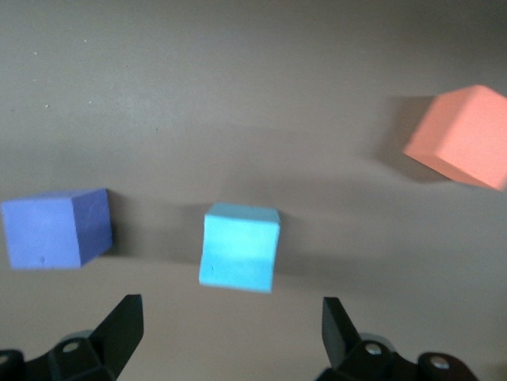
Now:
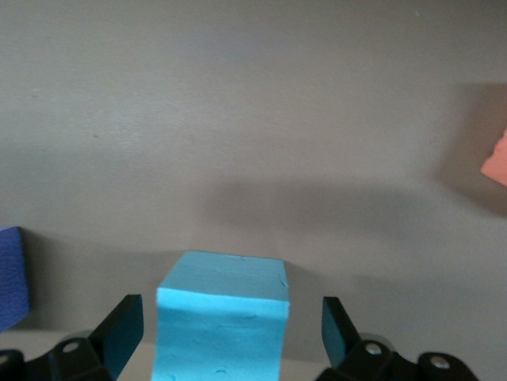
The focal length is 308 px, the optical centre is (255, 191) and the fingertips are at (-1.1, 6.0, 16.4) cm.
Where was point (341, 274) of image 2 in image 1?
[315, 219]
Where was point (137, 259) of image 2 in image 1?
[184, 208]
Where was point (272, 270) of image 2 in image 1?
[270, 213]
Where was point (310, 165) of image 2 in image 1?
[295, 149]
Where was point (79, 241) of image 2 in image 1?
[146, 198]
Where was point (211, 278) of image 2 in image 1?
[234, 214]
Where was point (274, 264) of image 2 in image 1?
[271, 210]
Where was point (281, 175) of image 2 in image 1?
[276, 155]
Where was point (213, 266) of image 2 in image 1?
[234, 209]
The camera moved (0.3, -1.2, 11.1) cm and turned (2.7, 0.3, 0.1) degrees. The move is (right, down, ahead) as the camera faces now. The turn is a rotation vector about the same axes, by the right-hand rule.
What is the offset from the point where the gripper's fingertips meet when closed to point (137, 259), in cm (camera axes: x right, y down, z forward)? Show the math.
Match in image 1: (184, 208)
Lens distortion: small
Corrected for the turn = (184, 208) rotated by (-2.7, -0.3, -0.1) degrees = (182, 223)
Shift in x = 182 - 137 = 45 px
Pixels from centre = 182 - 255 = -73 px
Depth = (focal length * move right - pixels from centre * move ahead) / shift = (308 * 0.3 - (-73) * 11.1) / 45 = (92.4 - (-810.3)) / 45 = 902.7 / 45 = 20.1 cm
Right of the camera = (x - centre x) * depth / focal length = (137 - 255) * 20.1 / 308 = -7.7 cm
Down from the camera = (y - centre y) * depth / focal length = (259 - 191) * 20.1 / 308 = 4.4 cm
From the fingertips = (right, down, depth) - fingertips = (-7.7, 4.4, 20.1) - (-1.1, 6.0, 16.4) = (-6.6, -1.6, 3.7) cm
Between the fingers? no
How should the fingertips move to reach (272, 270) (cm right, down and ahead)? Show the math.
Match in image 1: (270, 213)
Lens distortion: small
Corrected for the turn = (270, 213) rotated by (-2.7, -0.3, -0.1) degrees = (268, 228)
Shift in y = 228 - 270 = -42 px
Pixels from centre = 228 - 191 = 37 px
Depth = (focal length * move down - pixels from centre * move ahead) / shift = (308 * (-1.2) - 37 * 11.1) / (-42) = (-369.6 - 410.7) / (-42) = -780.3 / (-42) = 18.6 cm
Right of the camera = (x - centre x) * depth / focal length = (272 - 255) * 18.6 / 308 = 1.0 cm
Down from the camera = (y - centre y) * depth / focal length = (270 - 191) * 18.6 / 308 = 4.8 cm
From the fingertips = (right, down, depth) - fingertips = (1.0, 4.8, 18.6) - (-1.1, 6.0, 16.4) = (2.1, -1.2, 2.2) cm
Between the fingers? no
